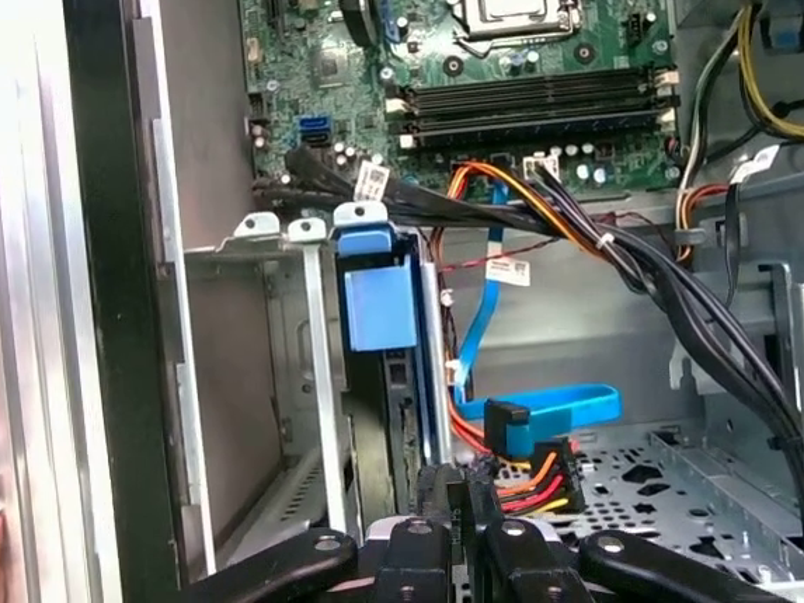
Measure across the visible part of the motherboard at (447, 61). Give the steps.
Real span ≈ 24.3 cm
Opposite edges: (246, 61), (672, 61)
Span in pixels = 672 − 246 = 426 px
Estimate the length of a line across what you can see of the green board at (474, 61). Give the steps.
Real span ≈ 24.1 cm
Opposite edges: (246, 61), (671, 61)
Span in pixels = 671 − 246 = 425 px
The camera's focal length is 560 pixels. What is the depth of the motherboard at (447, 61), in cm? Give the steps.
Depth = focal length × real span / span in pixels = 560 × 24.3 / 426 = 31.9 cm
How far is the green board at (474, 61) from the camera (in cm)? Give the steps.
Depth = focal length × real span / span in pixels = 560 × 24.1 / 425 = 31.8 cm
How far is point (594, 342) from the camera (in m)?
0.335
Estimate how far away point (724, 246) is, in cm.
25.2
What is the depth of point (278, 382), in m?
0.334
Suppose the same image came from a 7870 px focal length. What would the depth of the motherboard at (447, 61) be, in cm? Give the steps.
Depth = focal length × real span / span in pixels = 7870 × 24.3 / 426 = 448.9 cm
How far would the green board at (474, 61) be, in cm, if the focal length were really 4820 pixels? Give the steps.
Depth = focal length × real span / span in pixels = 4820 × 24.1 / 425 = 273.3 cm
